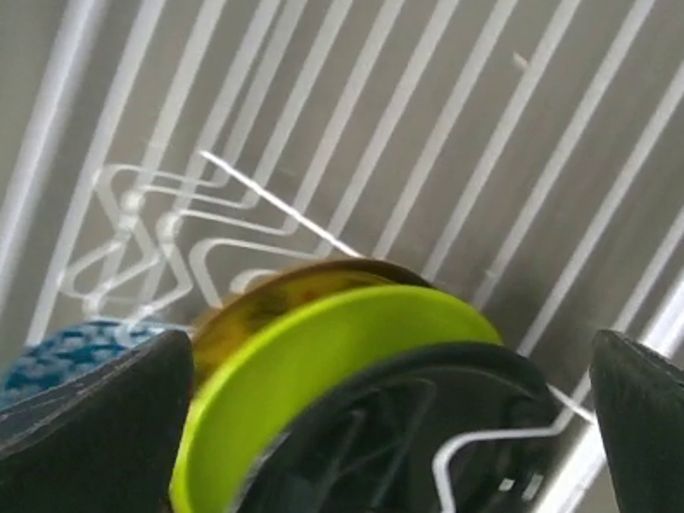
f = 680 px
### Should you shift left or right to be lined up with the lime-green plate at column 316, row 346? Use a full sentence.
The lateral correction needed for the lime-green plate at column 316, row 346 is to the left.

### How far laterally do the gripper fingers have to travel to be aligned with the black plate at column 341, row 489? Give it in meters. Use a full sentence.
To line the gripper up with the black plate at column 341, row 489, it needs to move 0.021 m left.

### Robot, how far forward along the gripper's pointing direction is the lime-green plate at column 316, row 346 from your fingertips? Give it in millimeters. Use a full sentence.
The forward offset of the lime-green plate at column 316, row 346 from the gripper's fingertips along the gripper's axis is 54 mm.

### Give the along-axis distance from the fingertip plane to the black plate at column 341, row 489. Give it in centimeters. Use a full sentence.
Depth-wise, along the approach, the black plate at column 341, row 489 lies in front of the fingers by 1.3 cm.

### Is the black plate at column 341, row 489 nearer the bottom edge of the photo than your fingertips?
Yes.

